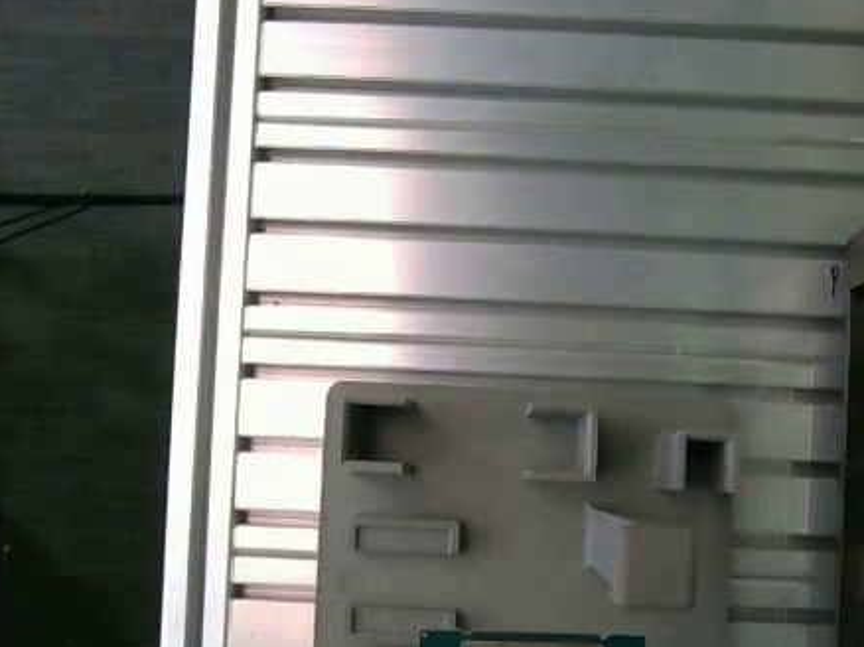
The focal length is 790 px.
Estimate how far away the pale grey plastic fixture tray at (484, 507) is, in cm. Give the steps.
Real size ~ 21.7 cm
Edge pixels: (318, 576), (727, 583)
Size in pixels = sqrt((727 - 318)**2 + (583 - 576)**2) = 409 px
Depth = focal length * real size / size in pixels = 790 * 21.7 / 409 = 41.9 cm
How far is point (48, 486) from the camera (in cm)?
127.7
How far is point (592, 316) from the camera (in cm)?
42.8
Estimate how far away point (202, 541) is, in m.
0.429
